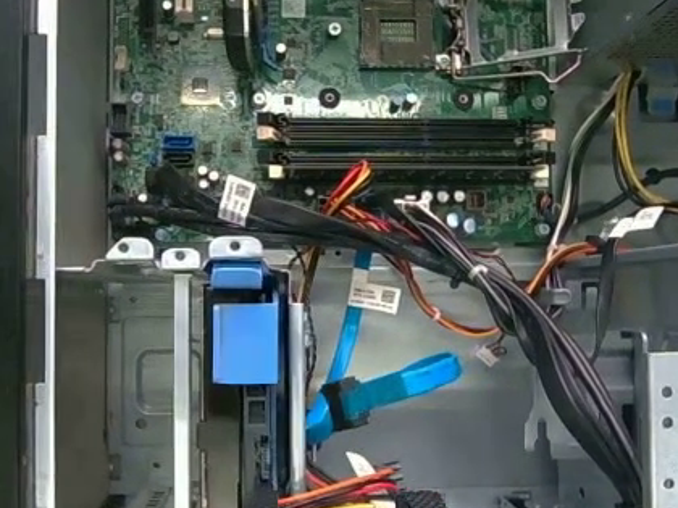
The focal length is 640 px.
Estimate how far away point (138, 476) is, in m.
0.355
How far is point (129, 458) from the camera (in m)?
0.355
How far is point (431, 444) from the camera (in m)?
0.366
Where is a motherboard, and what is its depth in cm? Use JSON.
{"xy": [312, 26], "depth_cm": 35.6}
